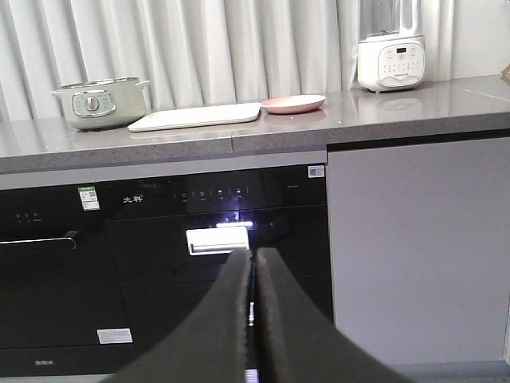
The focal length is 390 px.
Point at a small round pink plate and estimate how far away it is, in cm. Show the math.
Position in the image: (285, 108)
Opposite edges: (261, 106), (322, 102)
Apparent size = √((322 - 261)² + (106 - 102)²) = 61 px
Actual size ≈ 18.0 cm
Depth = focal length × actual size / apparent size = 390 × 18.0 / 61 = 115.1 cm
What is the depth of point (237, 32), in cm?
149.3
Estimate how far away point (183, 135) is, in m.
1.031
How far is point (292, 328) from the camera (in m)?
0.076
